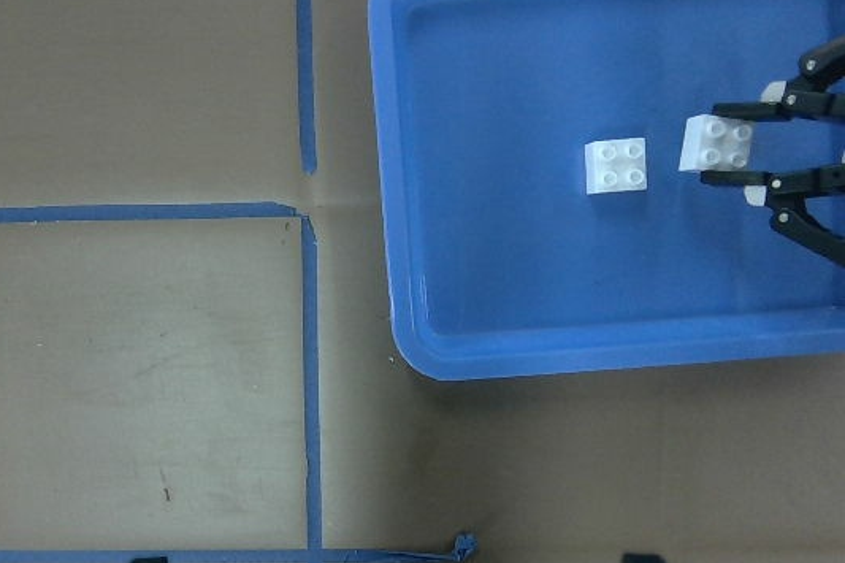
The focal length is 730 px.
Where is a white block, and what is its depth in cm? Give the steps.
Pixel: (614, 162)
Edges: (585, 167), (644, 164)
Apparent span = √((644 - 585)² + (167 - 164)²) = 59 px
Physical span ≈ 3.6 cm
Depth = focal length · physical span / apparent span = 730 · 3.6 / 59 = 44.5 cm
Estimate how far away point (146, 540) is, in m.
0.512
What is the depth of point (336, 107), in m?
0.480
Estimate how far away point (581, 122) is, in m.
0.475
